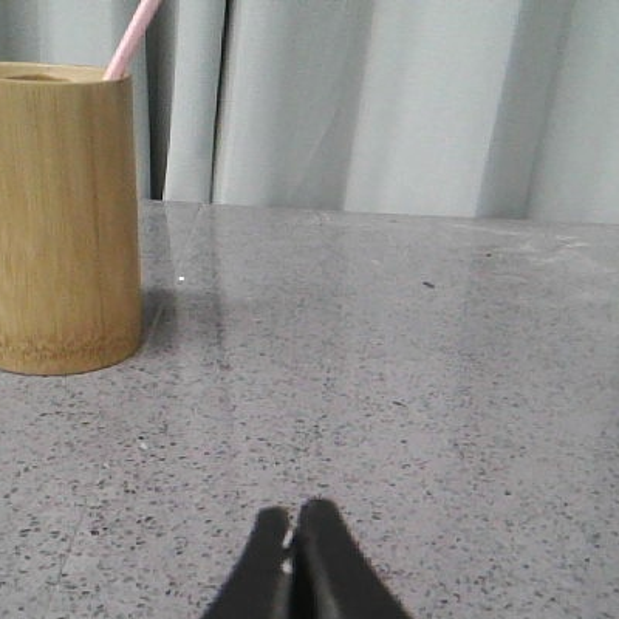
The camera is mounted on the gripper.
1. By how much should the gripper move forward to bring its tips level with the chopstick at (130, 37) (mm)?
266 mm.
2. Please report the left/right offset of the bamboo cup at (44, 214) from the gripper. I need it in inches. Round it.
Left 4 in.
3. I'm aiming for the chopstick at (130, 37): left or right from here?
Left.
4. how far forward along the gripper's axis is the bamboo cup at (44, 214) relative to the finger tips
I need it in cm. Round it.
21 cm.
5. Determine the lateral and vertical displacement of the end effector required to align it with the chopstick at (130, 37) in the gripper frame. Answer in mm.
Left 76 mm, up 82 mm.
